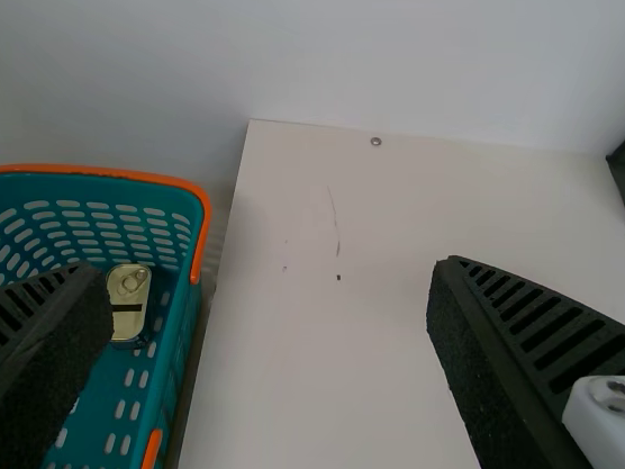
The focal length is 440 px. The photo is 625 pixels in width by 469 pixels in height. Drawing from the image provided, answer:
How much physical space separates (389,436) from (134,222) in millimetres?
366

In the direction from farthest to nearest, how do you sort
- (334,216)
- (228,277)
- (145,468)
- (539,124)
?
(539,124)
(334,216)
(228,277)
(145,468)

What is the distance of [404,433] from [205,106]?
17.83 inches

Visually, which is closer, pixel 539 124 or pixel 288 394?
pixel 288 394

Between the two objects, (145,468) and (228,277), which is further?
(228,277)

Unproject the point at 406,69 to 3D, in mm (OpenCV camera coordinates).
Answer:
(110, -194, 515)

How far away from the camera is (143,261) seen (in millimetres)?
576

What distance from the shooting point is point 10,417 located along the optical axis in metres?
0.071

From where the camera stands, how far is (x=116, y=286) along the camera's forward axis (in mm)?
541

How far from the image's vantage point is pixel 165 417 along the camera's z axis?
359mm

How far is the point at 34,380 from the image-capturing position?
0.255 feet

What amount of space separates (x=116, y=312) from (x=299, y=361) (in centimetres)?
24.8

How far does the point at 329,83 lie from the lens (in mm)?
538

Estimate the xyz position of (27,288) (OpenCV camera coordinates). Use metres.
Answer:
(-0.063, 0.012, 0.095)

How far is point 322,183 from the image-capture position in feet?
1.770

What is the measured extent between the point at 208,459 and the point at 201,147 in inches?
16.69

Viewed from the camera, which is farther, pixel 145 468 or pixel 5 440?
pixel 145 468

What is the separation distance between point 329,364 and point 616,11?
1.494 feet

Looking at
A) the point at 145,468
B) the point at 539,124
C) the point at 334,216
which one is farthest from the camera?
the point at 539,124

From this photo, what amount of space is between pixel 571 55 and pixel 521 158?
0.140 meters

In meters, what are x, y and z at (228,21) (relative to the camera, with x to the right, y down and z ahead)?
(-0.093, -0.235, 0.479)

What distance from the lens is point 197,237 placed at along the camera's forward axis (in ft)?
1.332

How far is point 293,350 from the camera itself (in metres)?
0.427
